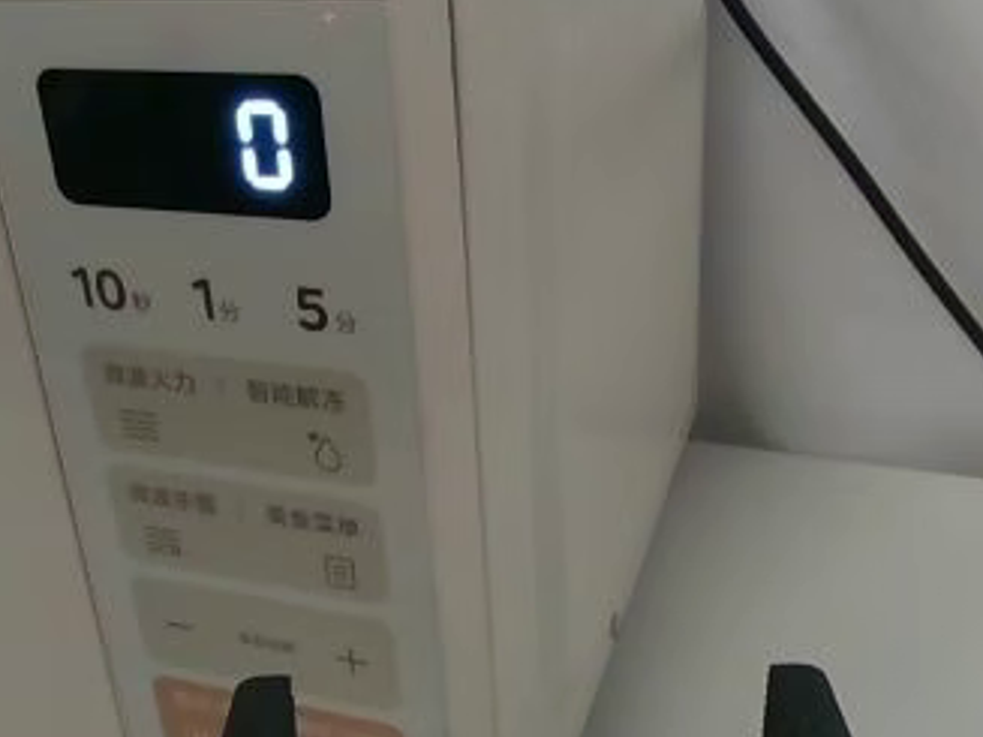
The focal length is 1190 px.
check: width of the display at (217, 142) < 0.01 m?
No.
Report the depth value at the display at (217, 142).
0.191 m.
